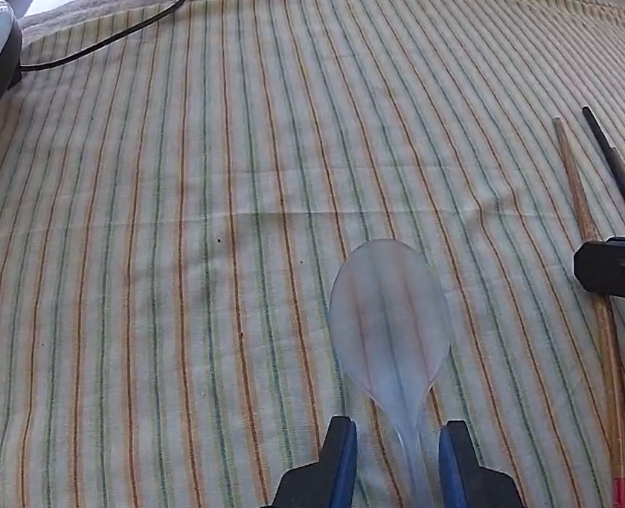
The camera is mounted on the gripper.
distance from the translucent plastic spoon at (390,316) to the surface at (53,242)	13cm
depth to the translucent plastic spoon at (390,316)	14cm
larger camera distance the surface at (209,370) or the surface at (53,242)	the surface at (53,242)
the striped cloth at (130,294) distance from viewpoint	14cm
